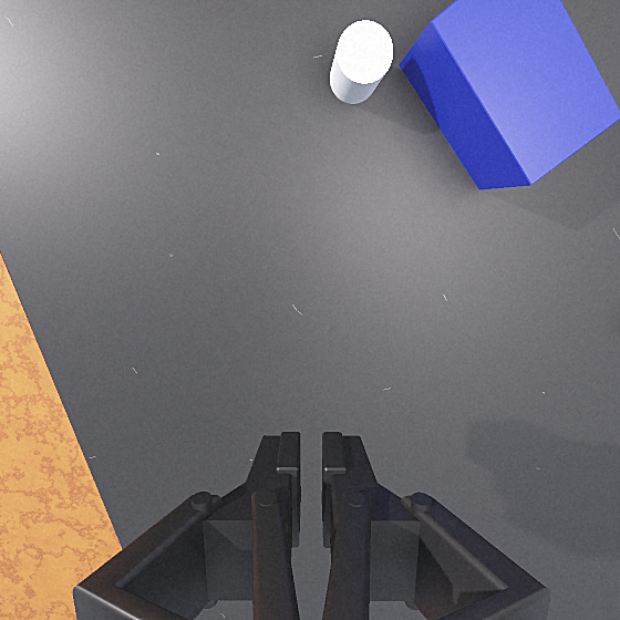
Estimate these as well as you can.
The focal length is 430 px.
> Is the block @ (509, 88) out past 21 cm from the camera?
no
> What's the range from the camera to the cylinder @ (360, 61)?
16.9 cm
> How far does the camera sit from the spot at pixel (567, 280)?
23.0 cm
> What distance is the spot at pixel (350, 184) from the camera at?
21.4 cm
> Depth-wise, the spot at pixel (70, 472) or the spot at pixel (283, 381): which comes first?
the spot at pixel (283, 381)
> How do the spot at pixel (75, 543) and the spot at pixel (405, 471) compare, which is closer to the camera?
the spot at pixel (405, 471)
